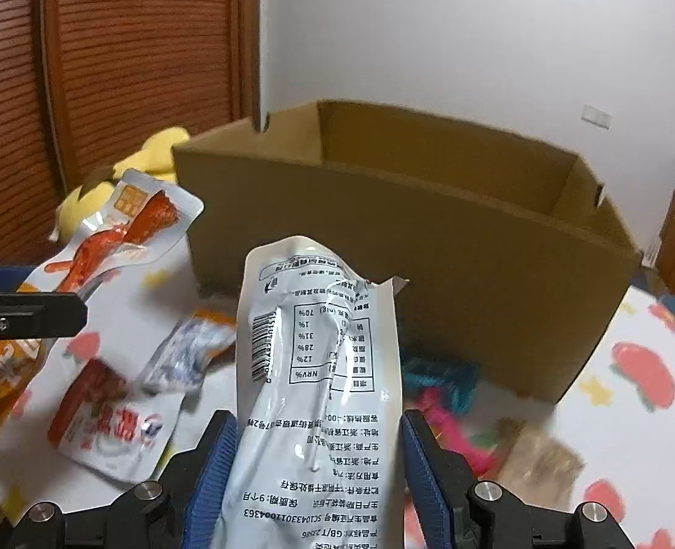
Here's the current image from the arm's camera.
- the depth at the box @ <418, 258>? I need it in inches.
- 8.2 inches
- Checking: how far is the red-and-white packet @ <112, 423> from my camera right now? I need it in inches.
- 6.9 inches
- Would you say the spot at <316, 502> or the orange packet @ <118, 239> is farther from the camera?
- the orange packet @ <118, 239>
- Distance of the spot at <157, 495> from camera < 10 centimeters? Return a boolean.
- true
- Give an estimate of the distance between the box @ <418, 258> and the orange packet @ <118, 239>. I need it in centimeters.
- 15.8 centimeters
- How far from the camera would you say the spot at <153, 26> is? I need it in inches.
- 31.0 inches
